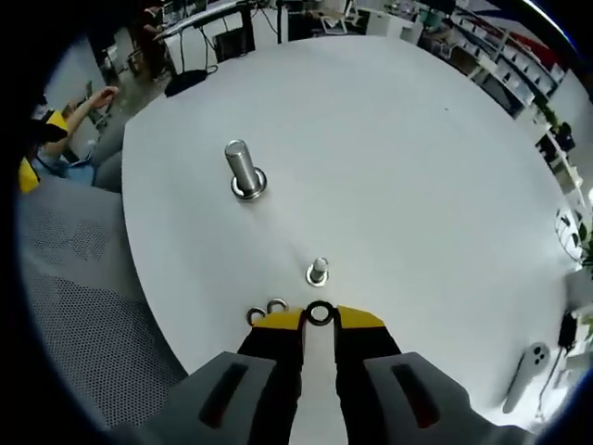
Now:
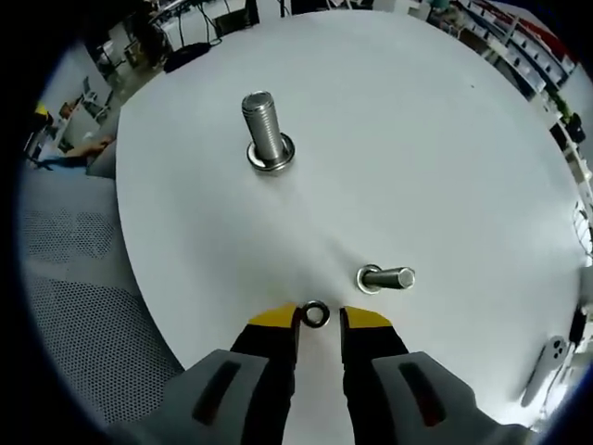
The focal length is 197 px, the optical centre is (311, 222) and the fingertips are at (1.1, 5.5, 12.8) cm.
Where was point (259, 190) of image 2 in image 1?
[241, 214]
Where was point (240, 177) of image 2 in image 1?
[225, 203]
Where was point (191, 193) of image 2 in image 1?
[188, 212]
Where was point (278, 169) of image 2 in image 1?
[255, 197]
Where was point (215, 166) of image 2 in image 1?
[207, 192]
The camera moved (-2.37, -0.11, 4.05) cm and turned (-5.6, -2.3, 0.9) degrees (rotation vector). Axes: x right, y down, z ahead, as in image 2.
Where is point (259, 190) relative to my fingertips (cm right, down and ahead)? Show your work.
Match in image 1: (241, 214)
Lens distortion: too large to triangulate
Depth by eye ≈ 15.0 cm
Right of the camera ≈ -4.1 cm
Down from the camera ≈ -2.5 cm
From the fingertips = (right, down, depth) - fingertips = (-4.1, -2.5, 15.0) - (1.1, 5.5, 12.8) = (-5.2, -8.0, 2.2) cm
Between the fingers? no
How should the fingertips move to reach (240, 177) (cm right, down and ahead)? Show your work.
Match in image 1: (225, 203)
Lens distortion: small
Without the rotation = (225, 203) rotated by (5.6, 2.3, -0.9) degrees = (233, 185)
Disparity in y = 185 - 177 = 8 px, too small to triangulate
Depth by eye ≈ 15.3 cm
Right of the camera ≈ -5.9 cm
Down from the camera ≈ -3.8 cm
From the fingertips = (right, down, depth) - fingertips = (-5.9, -3.8, 15.3) - (1.1, 5.5, 12.8) = (-7.0, -9.3, 2.5) cm
Between the fingers? no
